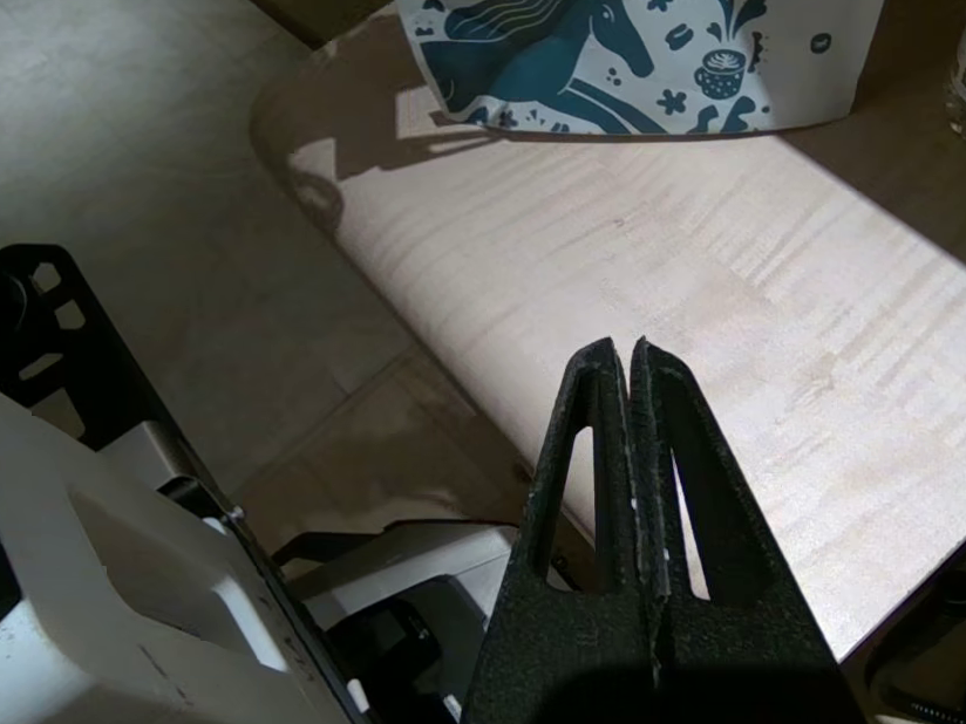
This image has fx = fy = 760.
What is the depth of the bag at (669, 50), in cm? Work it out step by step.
Real size: about 22.8 cm
Opposite edges: (413, 50), (866, 50)
Size in pixels = 866 - 413 = 453 px
Depth = focal length * real size / size in pixels = 760 * 22.8 / 453 = 38.3 cm
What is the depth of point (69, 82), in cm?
183.0
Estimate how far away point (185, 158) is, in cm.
164.5
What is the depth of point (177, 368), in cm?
138.5
